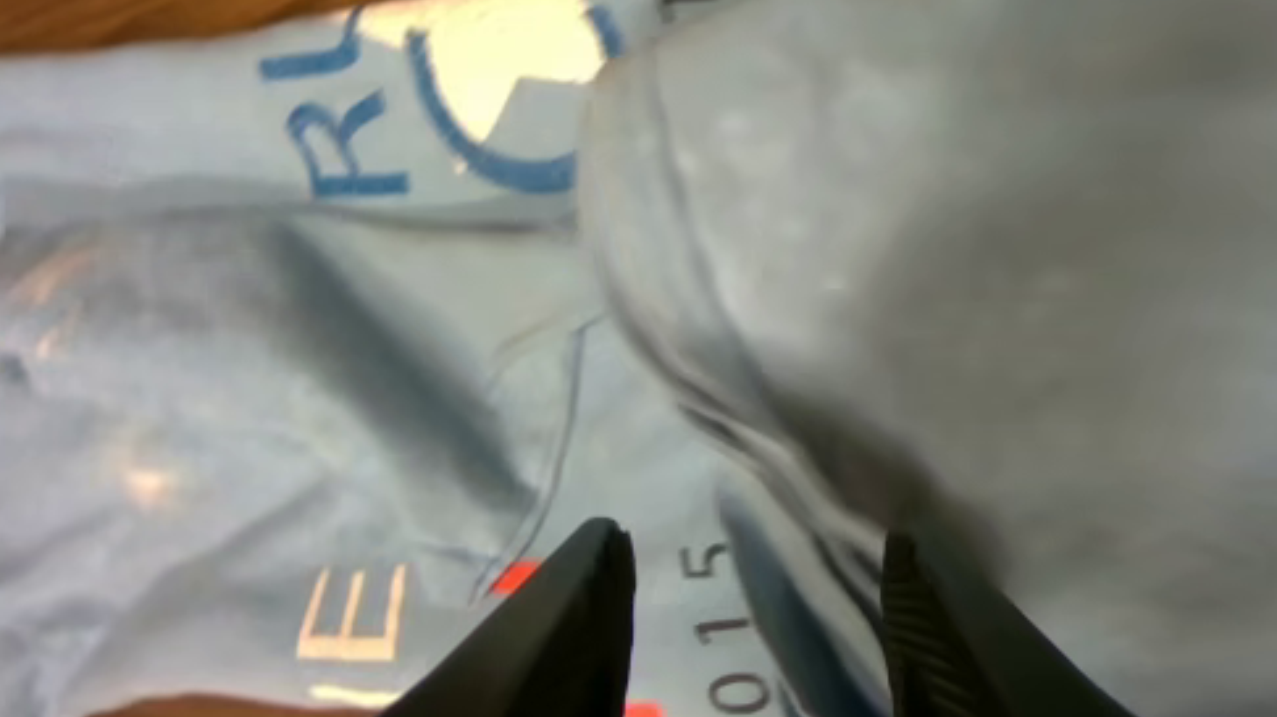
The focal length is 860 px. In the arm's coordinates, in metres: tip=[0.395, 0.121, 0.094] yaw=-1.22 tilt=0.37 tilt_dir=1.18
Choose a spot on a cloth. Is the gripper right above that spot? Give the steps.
Cloth: at (1091, 216)
Spot straight below the gripper: (871, 352)
Offset right in the image ≈ 0.041 m
Offset up in the image ≈ 0.030 m
Image right, in the arm's axes = (cos(yaw), sin(yaw)) = (cos(-1.22), sin(-1.22)) = (0.344, -0.939)
Image up, in the arm's axes = (-sin(yaw), cos(yaw)) = (0.939, 0.344)
Move = offset right × image right + offset up × image up = 0.041 × (0.344, -0.939) + 0.030 × (0.939, 0.344) = (0.042, -0.028) m
New position = tip + move = (0.395, 0.121) + (0.042, -0.028) = (0.437, 0.093) m
Distance to move = √(0.042² + (-0.028)²) = 0.050 m
Lined up (within 0.02 m)? 0.050 ≥ 0.02, so no
